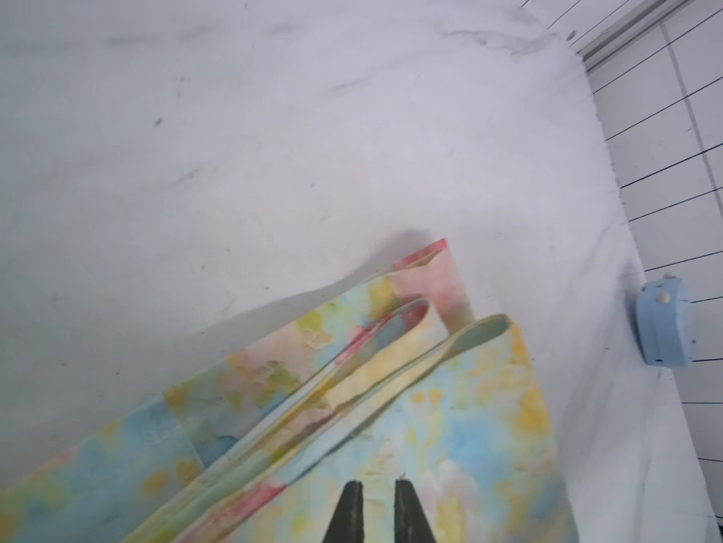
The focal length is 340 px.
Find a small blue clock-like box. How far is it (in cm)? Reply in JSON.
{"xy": [663, 322], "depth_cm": 36.8}
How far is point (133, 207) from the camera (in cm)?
11.0
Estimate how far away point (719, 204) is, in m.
0.46
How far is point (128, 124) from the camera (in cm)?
11.3
